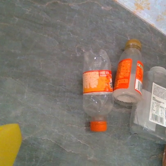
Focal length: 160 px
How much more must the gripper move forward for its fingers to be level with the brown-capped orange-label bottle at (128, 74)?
Approx. 21.5 cm.

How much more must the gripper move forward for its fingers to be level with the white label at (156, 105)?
Approx. 18.9 cm.

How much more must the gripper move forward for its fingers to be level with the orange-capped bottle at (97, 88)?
Approx. 17.8 cm.

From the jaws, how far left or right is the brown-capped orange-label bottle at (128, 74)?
Looks like 6.1 cm right.

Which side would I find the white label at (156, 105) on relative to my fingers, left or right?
right

